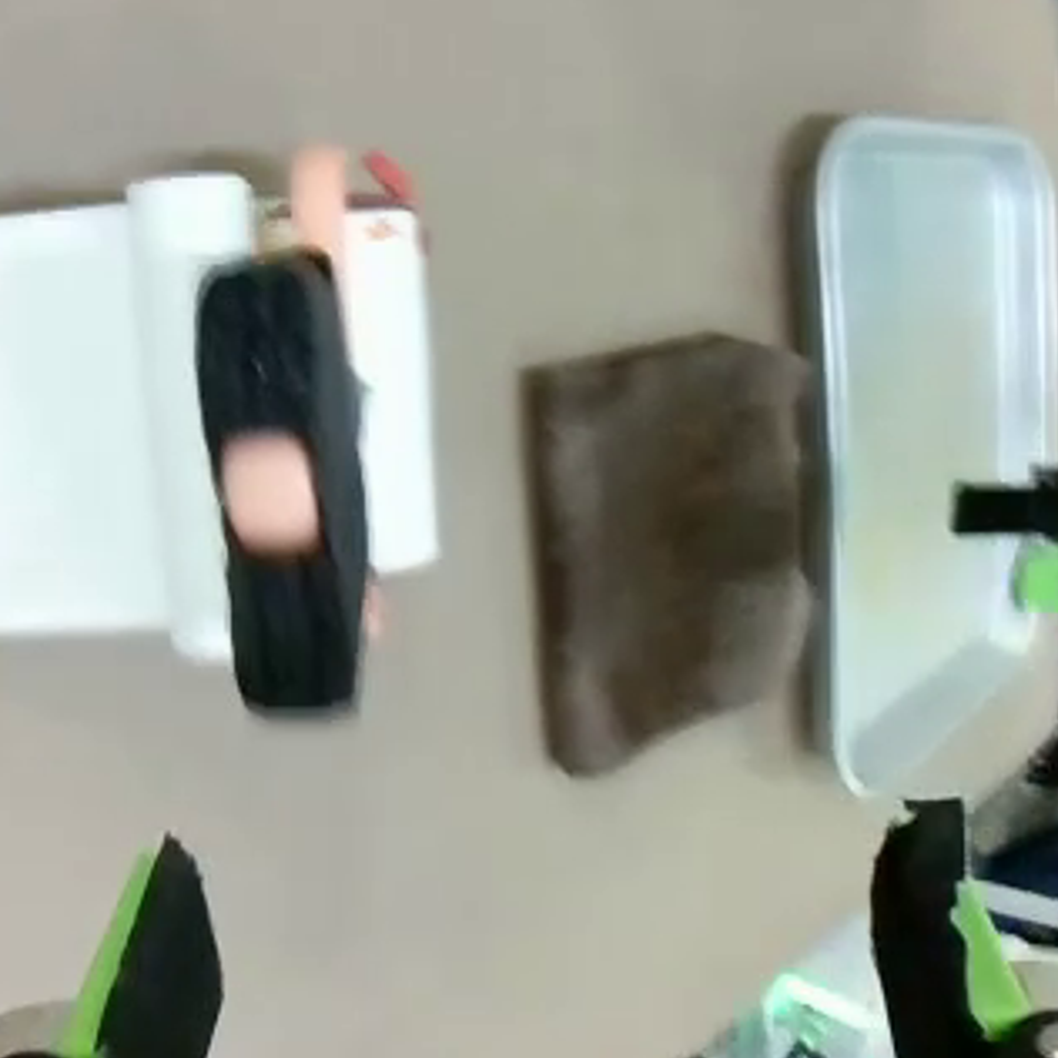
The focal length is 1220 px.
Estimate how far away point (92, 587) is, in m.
0.284
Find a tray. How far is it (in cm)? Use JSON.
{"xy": [932, 232], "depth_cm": 66.9}
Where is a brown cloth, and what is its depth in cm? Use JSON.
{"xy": [664, 483], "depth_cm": 49.1}
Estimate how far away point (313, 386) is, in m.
0.200
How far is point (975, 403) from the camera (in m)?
0.728
